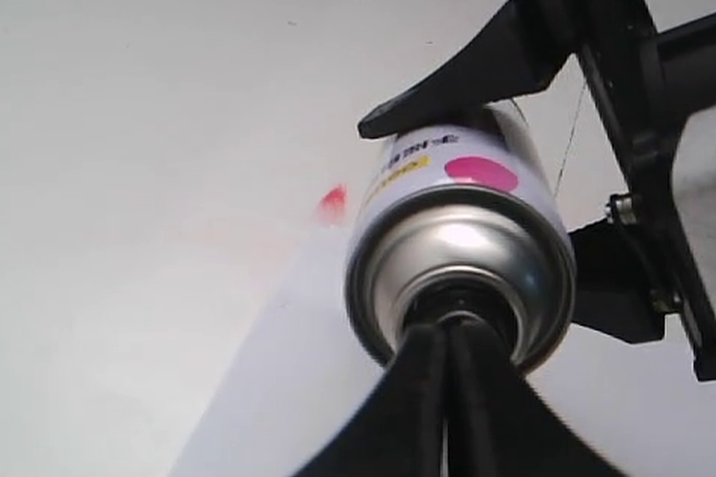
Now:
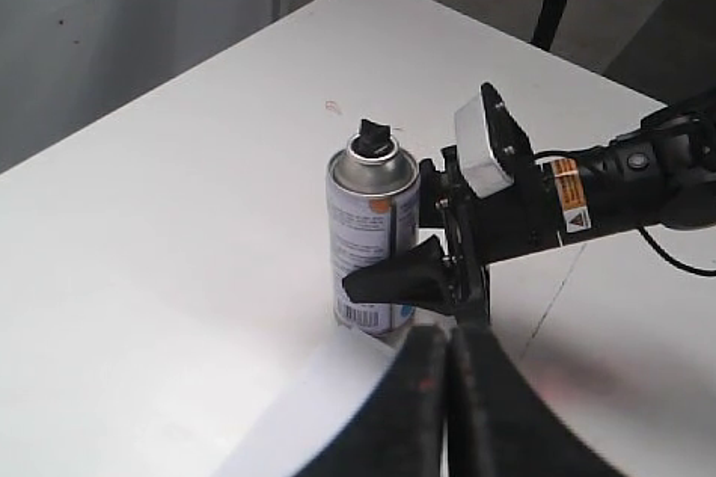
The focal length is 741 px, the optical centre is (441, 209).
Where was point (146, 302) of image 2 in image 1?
[33, 254]
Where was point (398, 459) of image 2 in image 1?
on the gripper
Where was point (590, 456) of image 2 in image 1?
on the gripper
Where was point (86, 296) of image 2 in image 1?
out of view
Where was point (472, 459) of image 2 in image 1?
on the gripper
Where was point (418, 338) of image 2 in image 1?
on the gripper
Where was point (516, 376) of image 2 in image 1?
on the gripper
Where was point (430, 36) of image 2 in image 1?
out of view
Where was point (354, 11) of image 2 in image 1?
out of view
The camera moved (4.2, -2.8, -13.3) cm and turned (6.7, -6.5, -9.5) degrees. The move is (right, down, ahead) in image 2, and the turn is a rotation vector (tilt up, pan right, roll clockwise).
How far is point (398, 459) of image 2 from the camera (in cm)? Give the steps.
In image 1: it moves with the camera, so can't triangulate
Depth by eye: about 7.6 cm
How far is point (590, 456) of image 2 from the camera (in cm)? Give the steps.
In image 1: it moves with the camera, so can't triangulate
Depth by eye: about 7.8 cm
